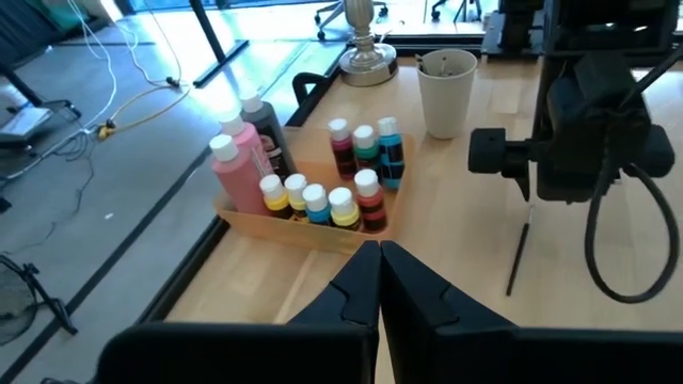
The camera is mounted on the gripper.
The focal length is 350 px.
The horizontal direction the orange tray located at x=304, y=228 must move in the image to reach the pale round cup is right.
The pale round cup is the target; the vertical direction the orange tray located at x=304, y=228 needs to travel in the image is up.
